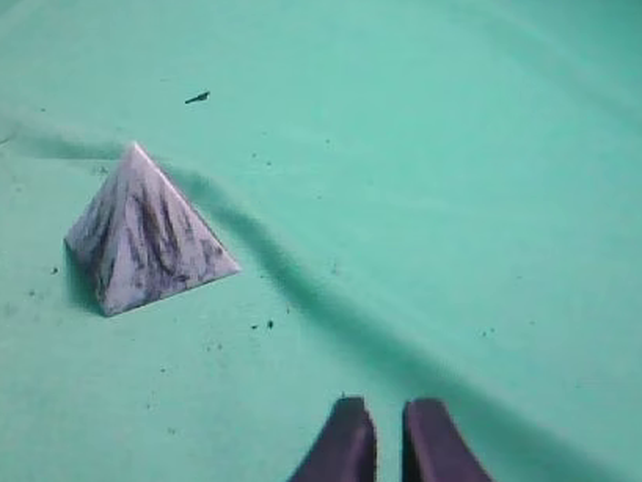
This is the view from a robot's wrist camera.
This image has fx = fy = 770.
Q1. Distance of point (143, 2) from the lens in cm? Number only.
A1. 56.5

Q2. Looking at this photo, what's the depth of the pyramid @ (143, 233) in cm? Number only.
A2. 32.6

Q3. How far back from the lens is point (394, 361) in cm? Number only.
A3. 29.8

Q4. What's the range from the camera to point (85, 467) in cm? Number only.
A4. 26.6

Q5. What's the z-distance of point (137, 376) from the camera in cm? Number only.
A5. 29.6

Q6. Estimate the camera's range to point (2, 355). I need it in cm. Number only.
A6. 30.5

Q7. Depth to point (561, 275), please. I need it in cm. Number only.
A7. 33.4

Q8. What distance separates point (404, 233) from the camera in cm? Number only.
A8. 35.9

